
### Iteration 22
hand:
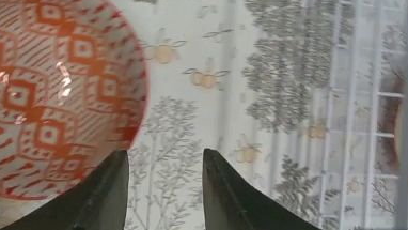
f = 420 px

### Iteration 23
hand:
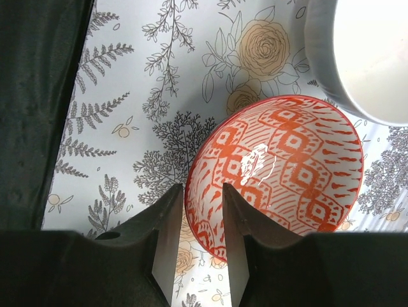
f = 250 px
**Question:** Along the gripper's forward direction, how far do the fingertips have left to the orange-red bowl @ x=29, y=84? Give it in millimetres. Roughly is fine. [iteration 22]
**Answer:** 95 millimetres

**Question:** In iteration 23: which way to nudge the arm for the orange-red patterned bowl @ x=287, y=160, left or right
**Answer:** Right


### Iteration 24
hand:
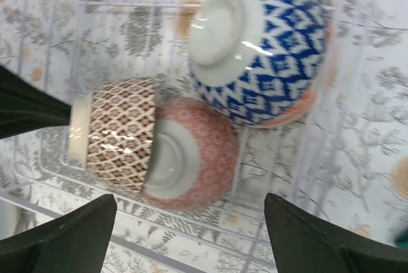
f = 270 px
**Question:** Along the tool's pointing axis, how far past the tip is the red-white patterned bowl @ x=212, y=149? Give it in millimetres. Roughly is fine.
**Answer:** 75 millimetres

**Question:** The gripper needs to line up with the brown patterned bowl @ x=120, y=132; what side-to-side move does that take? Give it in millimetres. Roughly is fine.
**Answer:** Left 53 millimetres

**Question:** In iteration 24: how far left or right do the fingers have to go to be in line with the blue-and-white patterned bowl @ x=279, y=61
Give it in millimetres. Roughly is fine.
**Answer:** Right 59 millimetres

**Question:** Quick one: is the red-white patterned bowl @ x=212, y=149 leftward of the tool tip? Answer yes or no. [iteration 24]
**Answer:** No

